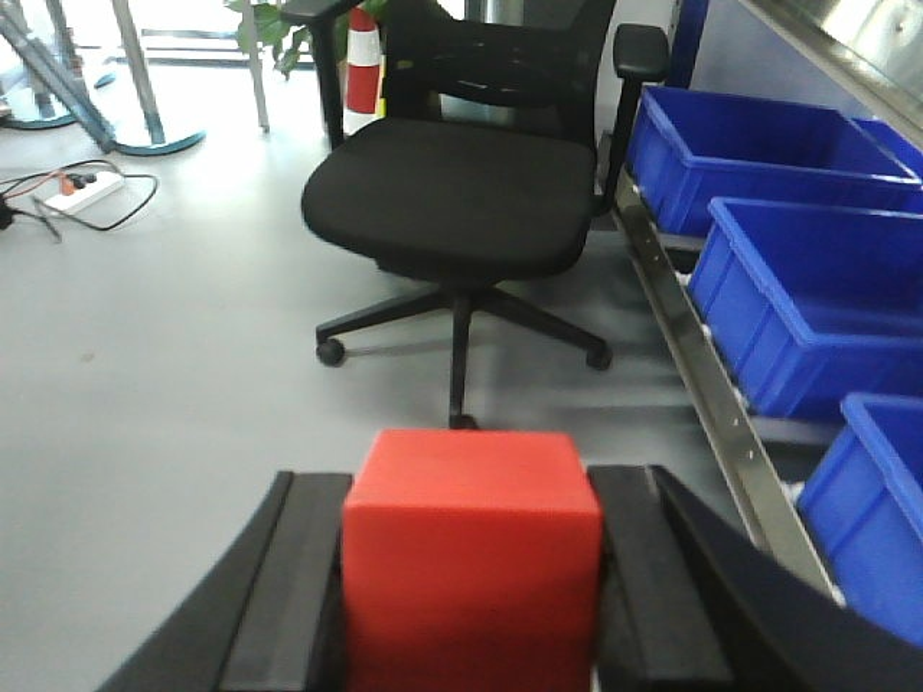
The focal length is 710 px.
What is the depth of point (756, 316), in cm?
102.1
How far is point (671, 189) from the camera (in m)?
1.321
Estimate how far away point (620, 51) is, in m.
1.111
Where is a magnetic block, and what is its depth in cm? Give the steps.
Location: (472, 529)
Edges: (343, 560), (599, 560)
Size in the image = 599 − 343 = 256 px
Physical size ≈ 3.3 cm
Distance = focal length × physical size / size in the image = 710 × 3.3 / 256 = 9.2 cm
